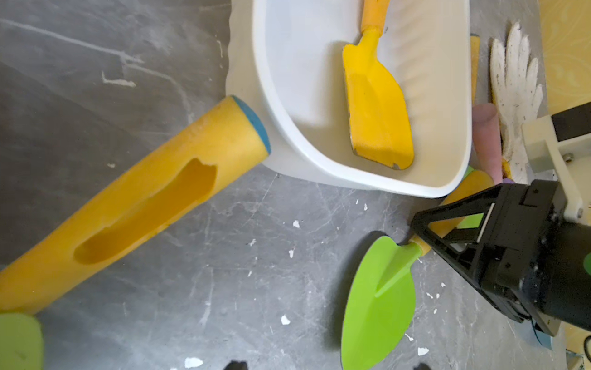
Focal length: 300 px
Camera-wise, the point at (412, 140) or the point at (181, 274), which is closer? The point at (181, 274)
Hey, which is nearer the camera, the point at (398, 204) or the point at (254, 283)? The point at (254, 283)
Estimate the distance between the camera and the point at (159, 269). Measure in m. 0.152 m
Next: the point at (532, 153) or the point at (588, 81), which is closer to the camera? The point at (532, 153)
